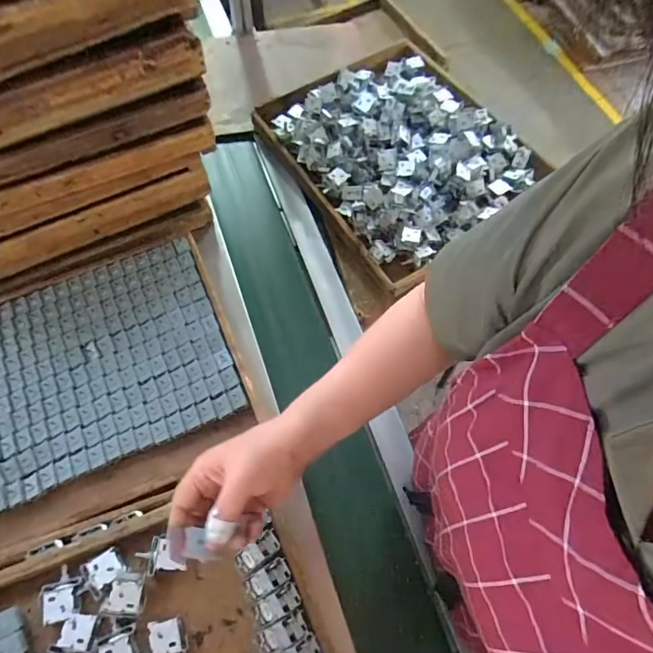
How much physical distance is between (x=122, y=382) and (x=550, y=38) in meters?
2.529

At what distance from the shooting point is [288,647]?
36.9cm

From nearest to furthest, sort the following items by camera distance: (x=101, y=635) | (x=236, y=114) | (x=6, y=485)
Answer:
1. (x=101, y=635)
2. (x=6, y=485)
3. (x=236, y=114)

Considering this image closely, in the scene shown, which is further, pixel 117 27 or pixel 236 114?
pixel 236 114

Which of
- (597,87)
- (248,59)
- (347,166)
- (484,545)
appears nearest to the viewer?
(484,545)

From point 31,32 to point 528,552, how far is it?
1.992ft

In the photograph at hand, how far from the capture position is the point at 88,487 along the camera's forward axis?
0.541 metres

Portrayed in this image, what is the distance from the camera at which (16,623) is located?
1.215ft

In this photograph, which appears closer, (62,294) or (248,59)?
(62,294)

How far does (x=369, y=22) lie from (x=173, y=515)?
5.185 ft

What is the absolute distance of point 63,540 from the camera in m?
0.456

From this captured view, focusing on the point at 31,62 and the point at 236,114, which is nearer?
the point at 31,62

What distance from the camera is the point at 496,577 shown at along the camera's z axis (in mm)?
268

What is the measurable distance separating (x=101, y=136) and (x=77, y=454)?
17.04 inches

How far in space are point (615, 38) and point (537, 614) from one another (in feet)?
8.465

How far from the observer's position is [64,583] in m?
0.392

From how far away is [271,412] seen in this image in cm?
58.1

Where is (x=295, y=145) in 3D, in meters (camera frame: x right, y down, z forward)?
(-0.070, -0.359, 0.892)

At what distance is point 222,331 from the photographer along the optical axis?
0.638m

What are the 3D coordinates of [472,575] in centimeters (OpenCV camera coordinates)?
(10.2, 17.7, 29.4)

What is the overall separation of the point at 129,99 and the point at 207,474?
48.9cm

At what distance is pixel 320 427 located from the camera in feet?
1.235

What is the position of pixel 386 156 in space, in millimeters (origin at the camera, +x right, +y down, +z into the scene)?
(106, -313, 847)
